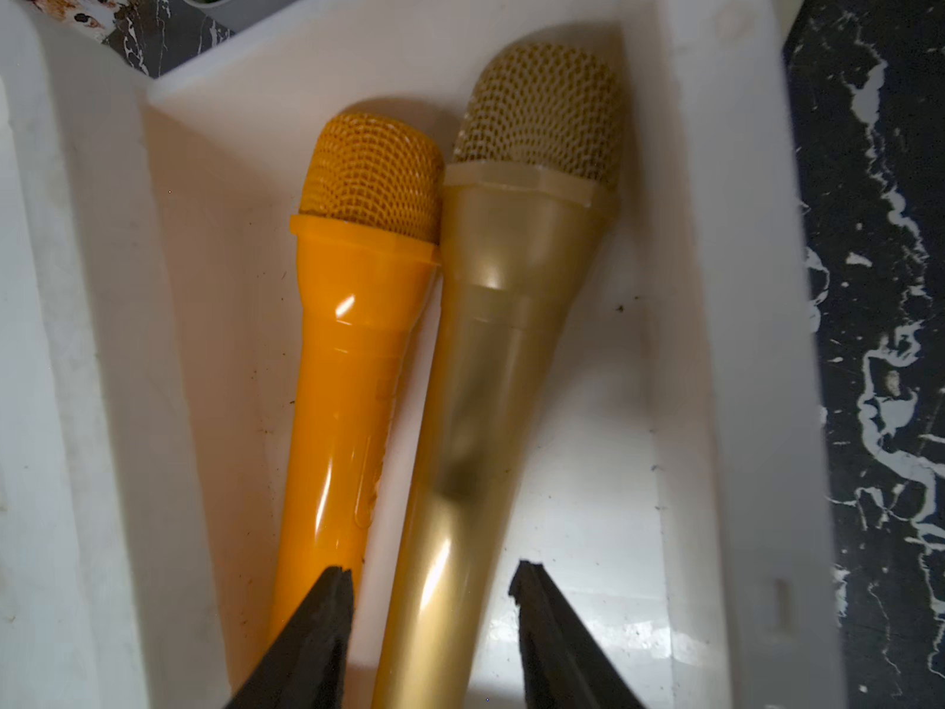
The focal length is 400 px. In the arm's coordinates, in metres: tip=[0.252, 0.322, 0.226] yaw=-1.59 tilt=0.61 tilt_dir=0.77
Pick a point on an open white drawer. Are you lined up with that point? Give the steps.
Open white drawer: at (745, 367)
Going straight down, the gripper lands at: (470, 544)
Error right in the image ≈ 0.057 m
Error up in the image ≈ 0.051 m
Image right, in the arm's axes = (cos(yaw), sin(yaw)) = (cos(-1.59), sin(-1.59)) = (-0.019, -1.000)
Image up, in the arm's axes = (-sin(yaw), cos(yaw)) = (1.000, -0.019)
Move = error right × image right + error up × image up = 0.057 × (-0.019, -1.000) + 0.051 × (1.000, -0.019) = (0.050, -0.058) m
Target = tip + move = (0.252, 0.322) + (0.050, -0.058) = (0.302, 0.264) m
Length of the move = √(0.050² + (-0.058)²) = 0.077 m
Lined up (within 0.02 m)? 0.077 ≥ 0.02, so no
